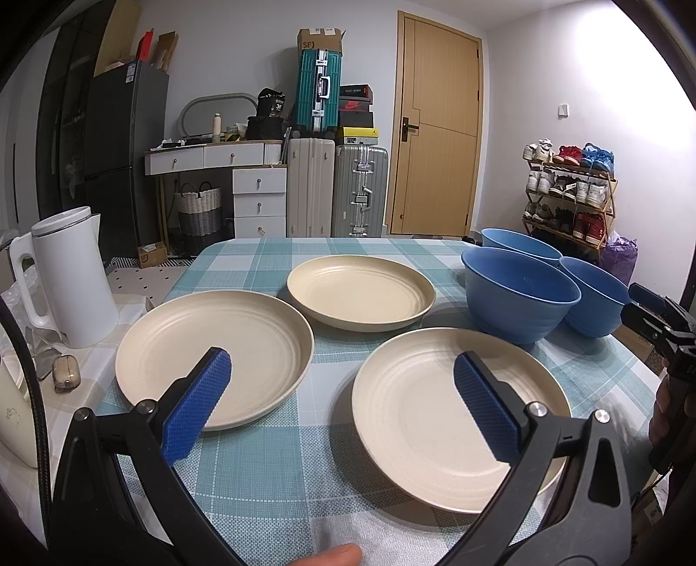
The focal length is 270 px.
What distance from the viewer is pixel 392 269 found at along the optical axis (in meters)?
0.489

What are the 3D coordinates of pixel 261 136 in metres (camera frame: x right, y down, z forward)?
(-0.586, -0.989, 1.718)

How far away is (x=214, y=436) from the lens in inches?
7.02

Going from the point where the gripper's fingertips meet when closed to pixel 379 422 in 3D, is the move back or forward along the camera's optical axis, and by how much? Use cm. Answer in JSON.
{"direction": "forward", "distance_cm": 7.0}

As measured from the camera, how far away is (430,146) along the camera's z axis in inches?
98.68

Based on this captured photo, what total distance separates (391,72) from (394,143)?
0.790m

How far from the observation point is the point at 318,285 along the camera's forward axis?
44.7cm

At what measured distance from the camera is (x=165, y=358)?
0.802 feet

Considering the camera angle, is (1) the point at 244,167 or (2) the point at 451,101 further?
(2) the point at 451,101

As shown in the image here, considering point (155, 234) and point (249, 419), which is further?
point (155, 234)

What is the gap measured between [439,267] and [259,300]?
0.421 meters

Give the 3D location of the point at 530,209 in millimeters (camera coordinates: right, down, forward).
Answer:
(1609, -516, 1786)

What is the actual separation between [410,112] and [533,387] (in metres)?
2.796

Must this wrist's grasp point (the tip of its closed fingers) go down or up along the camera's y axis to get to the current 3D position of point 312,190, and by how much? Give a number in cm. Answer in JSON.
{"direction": "up", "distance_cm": 62.2}

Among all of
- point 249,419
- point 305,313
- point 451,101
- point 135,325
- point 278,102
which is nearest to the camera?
point 249,419

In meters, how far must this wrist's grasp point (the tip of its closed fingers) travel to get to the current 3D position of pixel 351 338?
0.209

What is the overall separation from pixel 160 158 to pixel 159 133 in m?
0.405

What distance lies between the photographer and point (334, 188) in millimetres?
1917

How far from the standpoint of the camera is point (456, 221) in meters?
2.896

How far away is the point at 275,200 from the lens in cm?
188.2

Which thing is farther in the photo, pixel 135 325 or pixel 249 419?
pixel 135 325

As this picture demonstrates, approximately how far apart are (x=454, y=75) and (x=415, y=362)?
3244 mm

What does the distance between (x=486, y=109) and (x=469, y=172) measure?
2.912 feet

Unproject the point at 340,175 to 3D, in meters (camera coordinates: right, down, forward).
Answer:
(-0.002, -0.692, 1.862)

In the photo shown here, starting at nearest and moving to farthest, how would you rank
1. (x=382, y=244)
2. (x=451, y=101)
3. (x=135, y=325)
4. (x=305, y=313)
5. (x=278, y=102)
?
(x=135, y=325) < (x=305, y=313) < (x=382, y=244) < (x=278, y=102) < (x=451, y=101)

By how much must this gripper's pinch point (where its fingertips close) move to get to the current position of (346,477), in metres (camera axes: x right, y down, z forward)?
(0.004, 0.127, 0.029)

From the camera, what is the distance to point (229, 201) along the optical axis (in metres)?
2.043
